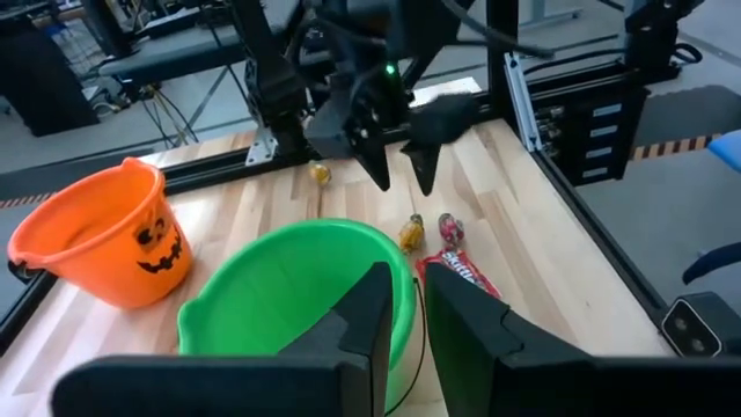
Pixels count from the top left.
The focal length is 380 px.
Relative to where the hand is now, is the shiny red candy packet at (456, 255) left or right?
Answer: right
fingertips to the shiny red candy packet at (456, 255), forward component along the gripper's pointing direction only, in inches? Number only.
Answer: 10.9
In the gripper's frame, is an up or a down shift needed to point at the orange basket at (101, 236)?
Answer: down
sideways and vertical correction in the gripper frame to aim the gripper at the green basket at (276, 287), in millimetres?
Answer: 99 to the left and 124 down
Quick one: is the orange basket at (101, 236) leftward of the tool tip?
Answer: yep
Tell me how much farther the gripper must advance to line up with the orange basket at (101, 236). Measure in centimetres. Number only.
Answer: 24.5
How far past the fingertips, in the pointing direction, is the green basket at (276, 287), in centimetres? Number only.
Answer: 19.7
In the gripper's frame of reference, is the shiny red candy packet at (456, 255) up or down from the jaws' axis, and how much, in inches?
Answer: 5.1 down
